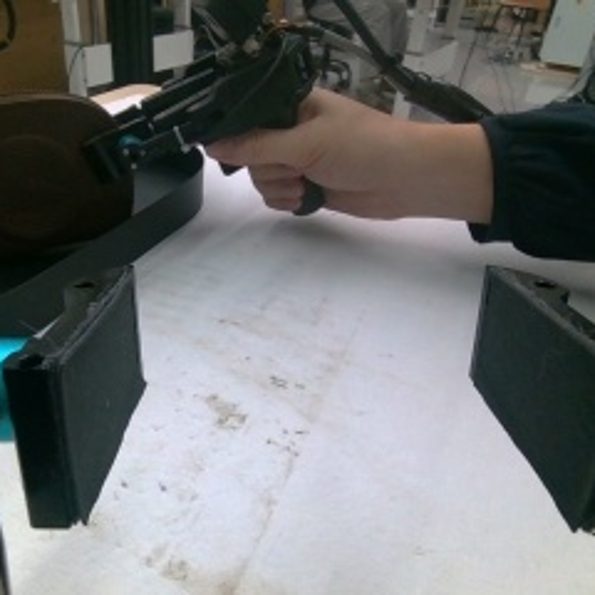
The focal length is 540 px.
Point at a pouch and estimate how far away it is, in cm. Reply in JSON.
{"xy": [21, 179], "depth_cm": 28.4}
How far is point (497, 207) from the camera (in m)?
0.327
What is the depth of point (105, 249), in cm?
29.1
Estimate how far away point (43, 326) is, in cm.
26.2
